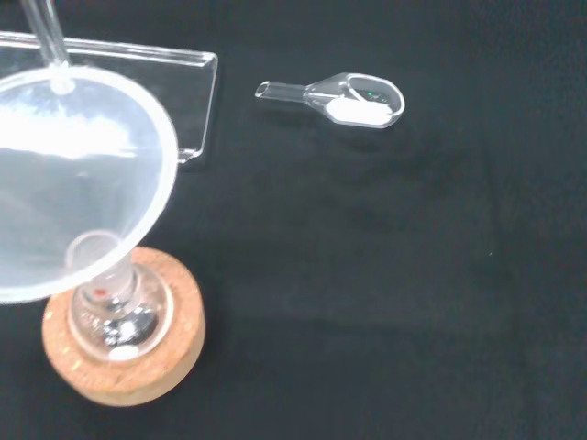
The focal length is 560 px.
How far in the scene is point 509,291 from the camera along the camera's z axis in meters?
0.354

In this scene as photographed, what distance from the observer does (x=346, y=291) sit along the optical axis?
13.62 inches

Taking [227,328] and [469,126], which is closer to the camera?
[227,328]

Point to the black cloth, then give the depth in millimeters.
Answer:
(413, 275), 352 millimeters

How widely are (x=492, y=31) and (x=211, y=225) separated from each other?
0.296 meters

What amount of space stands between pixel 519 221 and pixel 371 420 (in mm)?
168

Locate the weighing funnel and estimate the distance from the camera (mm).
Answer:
(345,98), 415 mm

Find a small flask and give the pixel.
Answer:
[116, 316]

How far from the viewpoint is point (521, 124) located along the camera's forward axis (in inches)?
16.63

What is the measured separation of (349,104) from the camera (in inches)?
16.31

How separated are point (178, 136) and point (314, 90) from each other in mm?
106

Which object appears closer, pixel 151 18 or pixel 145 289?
pixel 145 289

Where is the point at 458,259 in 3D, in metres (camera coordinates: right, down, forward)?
(0.103, 0.025, 0.359)

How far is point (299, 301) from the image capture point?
0.342 metres

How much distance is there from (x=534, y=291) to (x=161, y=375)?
23.2cm

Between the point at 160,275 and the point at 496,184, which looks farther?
the point at 496,184

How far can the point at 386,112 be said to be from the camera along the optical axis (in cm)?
41.4

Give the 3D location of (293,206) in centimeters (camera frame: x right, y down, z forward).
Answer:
(-0.1, -0.9, 37.3)

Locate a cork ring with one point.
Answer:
(148, 371)

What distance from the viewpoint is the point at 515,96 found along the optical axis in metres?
0.438

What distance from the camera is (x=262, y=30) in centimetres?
45.6
